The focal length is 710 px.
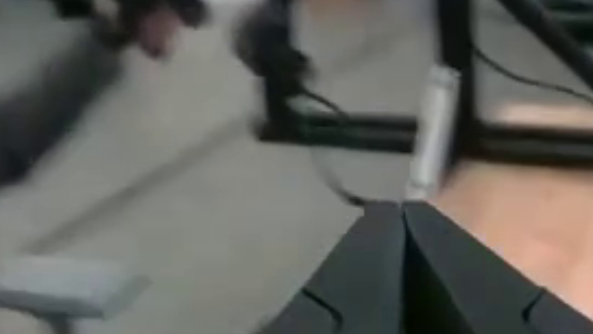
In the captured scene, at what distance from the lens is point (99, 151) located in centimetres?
355.1

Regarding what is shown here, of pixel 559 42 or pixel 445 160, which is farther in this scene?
pixel 445 160

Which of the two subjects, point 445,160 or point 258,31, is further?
point 258,31

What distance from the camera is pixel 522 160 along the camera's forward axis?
74.5 cm

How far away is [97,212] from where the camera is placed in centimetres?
289.0

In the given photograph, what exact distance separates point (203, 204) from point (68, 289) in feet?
6.487

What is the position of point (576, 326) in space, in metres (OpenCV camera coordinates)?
(0.027, 0.015, 0.068)

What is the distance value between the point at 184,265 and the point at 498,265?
239.9 cm

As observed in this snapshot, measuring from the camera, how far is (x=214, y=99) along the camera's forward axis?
4007 mm

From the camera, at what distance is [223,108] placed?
12.685 ft

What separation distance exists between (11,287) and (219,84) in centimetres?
350.3

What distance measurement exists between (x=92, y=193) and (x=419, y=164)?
2.565 meters

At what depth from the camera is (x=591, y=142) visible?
726 millimetres

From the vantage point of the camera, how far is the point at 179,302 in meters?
2.229

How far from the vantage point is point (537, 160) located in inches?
28.91

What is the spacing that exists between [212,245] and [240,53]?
1.709 meters

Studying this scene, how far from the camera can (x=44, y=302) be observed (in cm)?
84.0

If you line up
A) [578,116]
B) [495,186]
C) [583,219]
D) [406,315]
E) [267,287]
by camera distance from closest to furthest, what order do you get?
[406,315] → [583,219] → [495,186] → [578,116] → [267,287]

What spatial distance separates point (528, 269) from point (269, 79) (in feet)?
1.378

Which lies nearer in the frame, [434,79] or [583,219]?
[583,219]

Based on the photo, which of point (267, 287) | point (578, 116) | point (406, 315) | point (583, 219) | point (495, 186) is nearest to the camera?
point (406, 315)

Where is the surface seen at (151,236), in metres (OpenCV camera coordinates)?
(-0.522, 0.248, 2.643)

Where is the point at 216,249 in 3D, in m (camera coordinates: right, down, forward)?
(-0.269, 0.280, 2.487)
